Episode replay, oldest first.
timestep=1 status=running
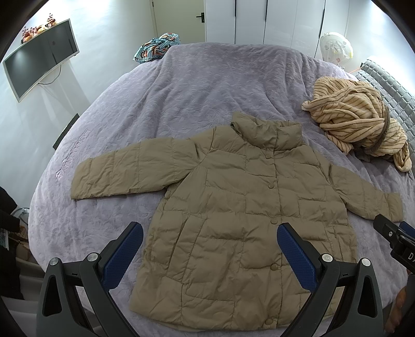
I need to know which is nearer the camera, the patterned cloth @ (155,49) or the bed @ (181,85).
The bed.

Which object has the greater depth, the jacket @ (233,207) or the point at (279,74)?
The point at (279,74).

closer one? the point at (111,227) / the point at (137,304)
The point at (137,304).

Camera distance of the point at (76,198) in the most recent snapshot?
36.8 centimeters.

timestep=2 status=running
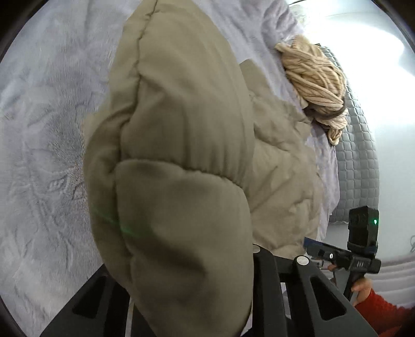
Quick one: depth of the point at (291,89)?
50.6 centimeters.

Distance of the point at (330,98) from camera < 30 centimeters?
No.

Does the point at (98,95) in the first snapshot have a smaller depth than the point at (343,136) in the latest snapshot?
No.

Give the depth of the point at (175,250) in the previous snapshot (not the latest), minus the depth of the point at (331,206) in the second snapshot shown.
-46.2 centimeters.

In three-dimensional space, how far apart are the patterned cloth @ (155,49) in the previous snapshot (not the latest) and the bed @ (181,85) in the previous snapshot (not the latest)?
63.8 centimeters.

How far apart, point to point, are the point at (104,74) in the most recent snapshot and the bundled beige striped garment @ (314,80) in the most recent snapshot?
69.5 centimeters.

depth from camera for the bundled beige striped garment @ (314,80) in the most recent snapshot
45.4 centimeters.

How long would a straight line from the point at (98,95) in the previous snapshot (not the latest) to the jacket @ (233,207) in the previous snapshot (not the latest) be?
186.9 centimeters.

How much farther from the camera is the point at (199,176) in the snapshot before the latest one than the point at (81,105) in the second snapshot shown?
30.2 centimeters.

